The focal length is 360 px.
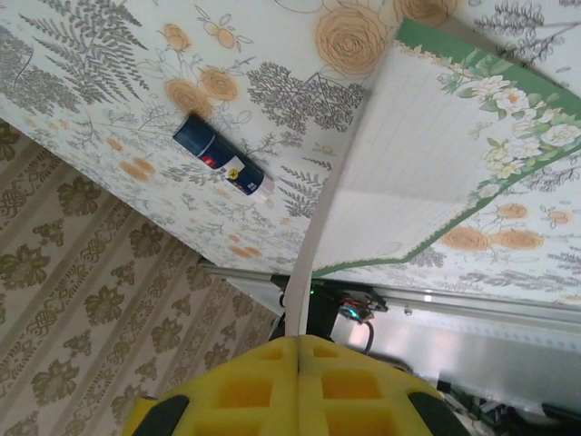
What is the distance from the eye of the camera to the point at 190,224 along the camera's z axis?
55.1 centimetres

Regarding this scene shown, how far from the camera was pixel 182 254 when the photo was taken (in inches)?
29.05

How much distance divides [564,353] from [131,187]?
60.2cm

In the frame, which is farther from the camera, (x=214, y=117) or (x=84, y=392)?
(x=84, y=392)

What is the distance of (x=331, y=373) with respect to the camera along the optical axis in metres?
0.071

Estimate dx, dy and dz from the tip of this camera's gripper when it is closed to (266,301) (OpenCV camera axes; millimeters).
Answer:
(-62, 153, 712)

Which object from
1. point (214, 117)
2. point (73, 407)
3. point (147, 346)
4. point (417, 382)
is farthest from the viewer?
point (147, 346)

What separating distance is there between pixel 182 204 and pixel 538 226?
15.91 inches

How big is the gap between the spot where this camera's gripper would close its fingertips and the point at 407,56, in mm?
150

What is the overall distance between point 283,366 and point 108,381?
2.279 feet

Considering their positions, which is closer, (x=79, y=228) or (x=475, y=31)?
(x=475, y=31)

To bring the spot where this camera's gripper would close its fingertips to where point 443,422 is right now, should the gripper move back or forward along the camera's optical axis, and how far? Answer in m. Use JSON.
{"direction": "back", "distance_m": 0.039}

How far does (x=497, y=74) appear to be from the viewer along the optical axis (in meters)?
0.165

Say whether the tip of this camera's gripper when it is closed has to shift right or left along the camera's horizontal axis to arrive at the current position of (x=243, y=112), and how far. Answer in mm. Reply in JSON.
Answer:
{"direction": "left", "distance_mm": 38}

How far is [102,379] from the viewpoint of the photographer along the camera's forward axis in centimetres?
62.0

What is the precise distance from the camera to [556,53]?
0.150m

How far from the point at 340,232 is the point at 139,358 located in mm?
525

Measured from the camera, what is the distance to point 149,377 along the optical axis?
2.229 feet

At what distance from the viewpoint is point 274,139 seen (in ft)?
0.920

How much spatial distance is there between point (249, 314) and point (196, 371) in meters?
0.173

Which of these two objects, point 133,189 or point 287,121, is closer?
point 287,121

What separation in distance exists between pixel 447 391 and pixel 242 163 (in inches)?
29.45

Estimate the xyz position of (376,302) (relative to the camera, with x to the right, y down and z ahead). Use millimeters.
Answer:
(117, 120, 500)

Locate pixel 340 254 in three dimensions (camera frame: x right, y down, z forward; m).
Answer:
(0.054, 0.042, 0.405)

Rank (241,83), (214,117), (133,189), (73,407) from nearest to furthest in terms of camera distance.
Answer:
(241,83), (214,117), (133,189), (73,407)

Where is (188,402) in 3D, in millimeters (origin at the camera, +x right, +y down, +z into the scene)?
(-18, 32, 60)

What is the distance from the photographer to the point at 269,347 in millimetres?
83
